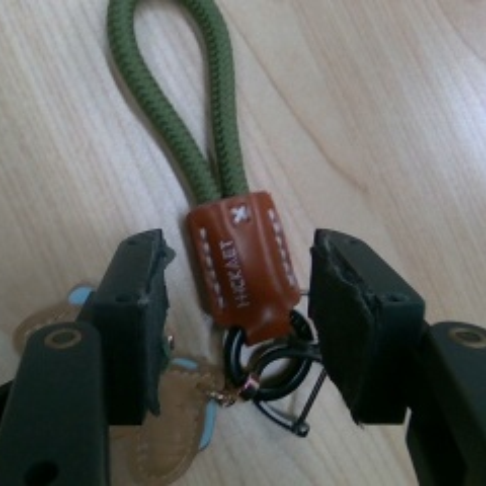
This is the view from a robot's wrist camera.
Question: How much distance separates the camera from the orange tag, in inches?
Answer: 4.5

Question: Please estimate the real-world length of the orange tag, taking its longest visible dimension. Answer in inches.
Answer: 1.5

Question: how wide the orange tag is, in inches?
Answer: 0.9

